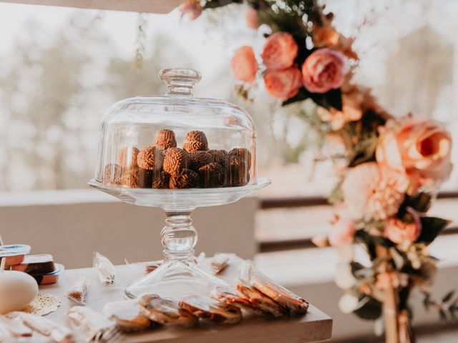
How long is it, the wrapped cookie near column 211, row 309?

about 3.4 inches

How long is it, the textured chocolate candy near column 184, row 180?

about 1.7 inches

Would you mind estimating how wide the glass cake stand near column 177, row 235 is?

about 10.2 inches

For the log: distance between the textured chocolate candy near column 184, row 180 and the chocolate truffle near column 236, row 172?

about 3.9 inches

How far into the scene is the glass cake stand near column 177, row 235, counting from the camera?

about 45.6 inches

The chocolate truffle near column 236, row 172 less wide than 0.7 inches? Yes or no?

no

